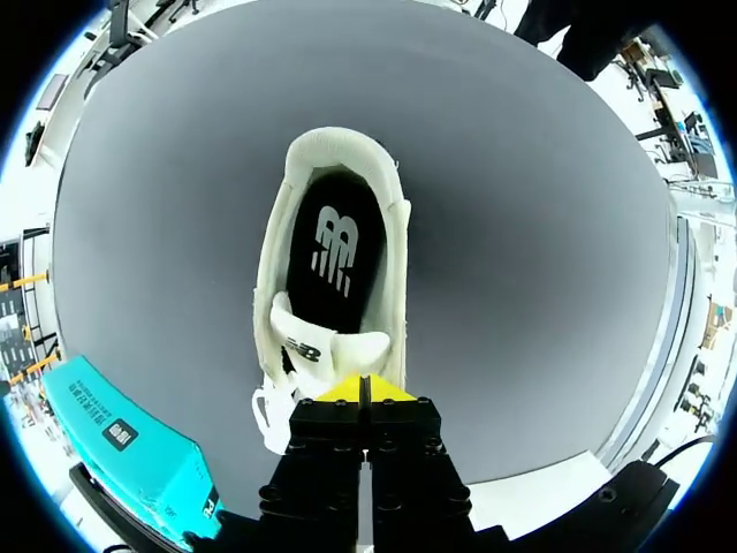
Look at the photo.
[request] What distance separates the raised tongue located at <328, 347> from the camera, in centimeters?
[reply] The depth is 11 centimeters.
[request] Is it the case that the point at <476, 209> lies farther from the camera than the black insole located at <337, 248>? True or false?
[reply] True
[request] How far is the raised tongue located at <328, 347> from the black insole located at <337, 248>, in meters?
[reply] They're about 0.08 meters apart.
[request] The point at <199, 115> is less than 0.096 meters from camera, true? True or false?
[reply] False
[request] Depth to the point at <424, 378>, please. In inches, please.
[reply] Around 9 inches.
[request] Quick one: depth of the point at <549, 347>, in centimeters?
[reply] Roughly 22 centimeters from the viewpoint.
